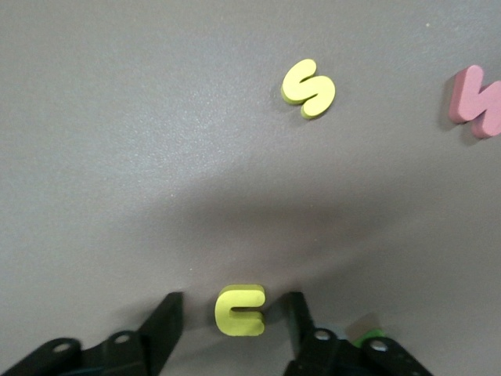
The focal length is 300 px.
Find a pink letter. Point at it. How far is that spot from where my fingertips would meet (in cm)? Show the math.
Where the fingertips would meet: at (233, 306), depth ≈ 16.4 cm
Pink letter: at (477, 100), depth ≈ 14.0 cm
Ahead = object depth - fingertip depth = 14.0 - 16.4 = -2.4 cm
Right of the fingertips ≈ 11.5 cm
Down from the fingertips ≈ -10.5 cm
Straight-line distance = sqrt(ahead^2 + right^2 + down^2) = sqrt((-2.4)^2 + 11.5^2 + (-10.5)^2) = 15.8 cm
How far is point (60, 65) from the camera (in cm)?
14.3
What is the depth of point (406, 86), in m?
0.146
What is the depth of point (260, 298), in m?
0.144
